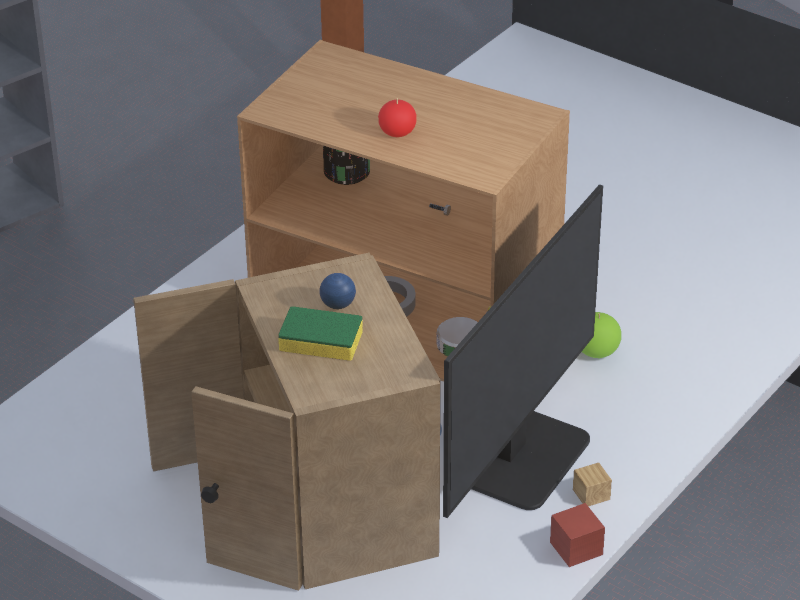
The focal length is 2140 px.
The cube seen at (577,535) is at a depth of 11.1 feet.
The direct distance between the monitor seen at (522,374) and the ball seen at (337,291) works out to 1.2 feet.
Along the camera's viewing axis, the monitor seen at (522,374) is 11.4 feet out.
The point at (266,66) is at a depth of 19.1 feet.
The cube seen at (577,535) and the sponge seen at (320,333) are 1.7 feet apart.
